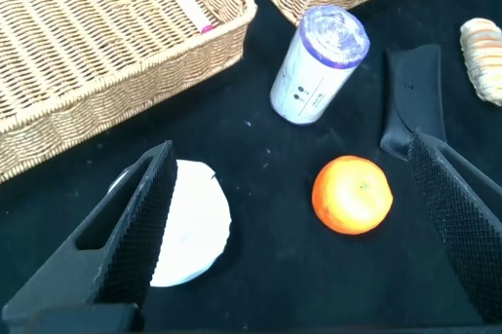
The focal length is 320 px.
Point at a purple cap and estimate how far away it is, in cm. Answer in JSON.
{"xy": [334, 38], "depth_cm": 26.5}
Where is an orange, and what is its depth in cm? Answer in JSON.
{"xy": [352, 194], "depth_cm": 28.3}
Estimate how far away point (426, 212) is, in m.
0.349
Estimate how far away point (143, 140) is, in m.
0.302
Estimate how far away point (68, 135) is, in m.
0.269
